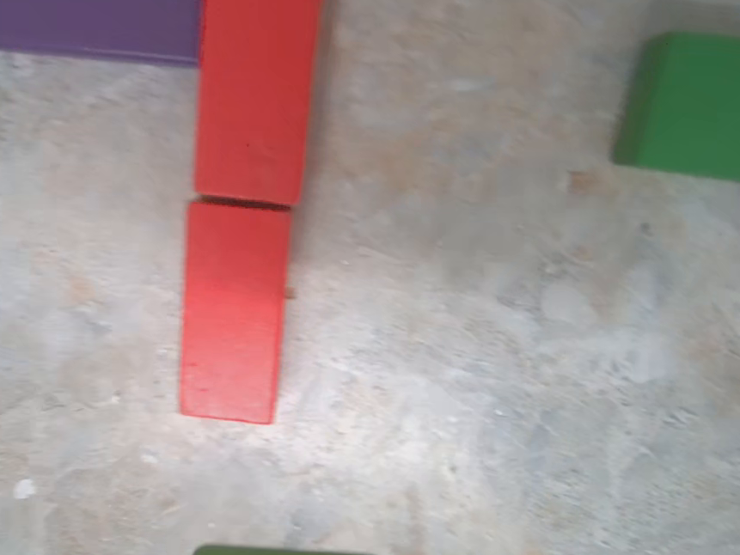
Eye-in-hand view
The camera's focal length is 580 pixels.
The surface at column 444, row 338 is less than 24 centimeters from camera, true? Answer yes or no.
Yes.
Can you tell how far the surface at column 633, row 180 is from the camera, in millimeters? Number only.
177
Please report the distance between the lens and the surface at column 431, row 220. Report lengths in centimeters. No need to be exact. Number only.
18
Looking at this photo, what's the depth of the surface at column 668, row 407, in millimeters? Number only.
191
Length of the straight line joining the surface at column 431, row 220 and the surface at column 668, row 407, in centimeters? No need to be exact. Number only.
9
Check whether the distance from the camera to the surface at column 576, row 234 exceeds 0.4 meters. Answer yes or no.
No.
